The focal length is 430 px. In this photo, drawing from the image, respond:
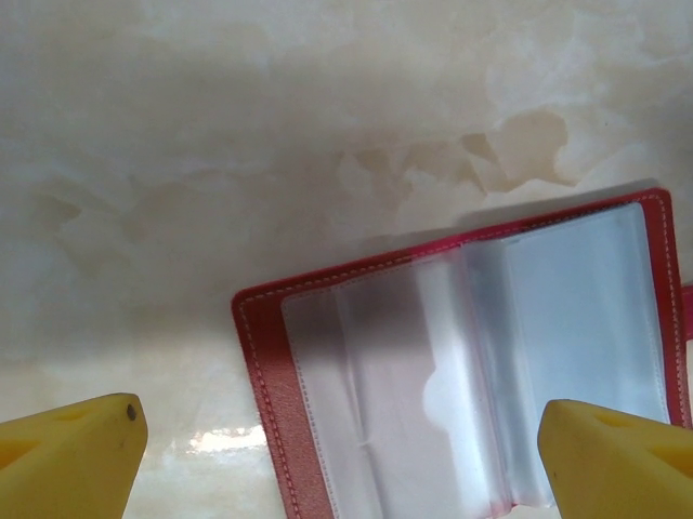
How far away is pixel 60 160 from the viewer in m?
0.123

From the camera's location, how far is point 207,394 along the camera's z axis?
13.7cm

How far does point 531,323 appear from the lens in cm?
14.7

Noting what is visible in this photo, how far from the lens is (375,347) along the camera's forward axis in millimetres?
144

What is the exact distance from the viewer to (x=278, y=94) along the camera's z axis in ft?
0.430

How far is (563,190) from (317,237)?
0.090 meters

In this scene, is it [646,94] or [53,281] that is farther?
[646,94]

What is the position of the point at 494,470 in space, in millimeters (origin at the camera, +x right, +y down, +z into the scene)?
(58, 77, 157)

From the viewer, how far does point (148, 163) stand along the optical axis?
12.7cm

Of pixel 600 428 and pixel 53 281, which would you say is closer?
pixel 600 428

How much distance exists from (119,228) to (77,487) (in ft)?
0.253

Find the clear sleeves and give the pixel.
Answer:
[433, 358]

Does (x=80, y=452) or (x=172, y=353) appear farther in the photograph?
(x=172, y=353)

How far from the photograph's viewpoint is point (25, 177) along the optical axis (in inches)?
4.79

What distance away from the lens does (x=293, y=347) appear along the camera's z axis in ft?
0.453

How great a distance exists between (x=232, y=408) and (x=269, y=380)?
1.5 cm

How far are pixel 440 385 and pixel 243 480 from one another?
75 millimetres

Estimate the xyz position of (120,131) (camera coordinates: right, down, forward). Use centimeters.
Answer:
(-6.4, -3.9, 12.5)
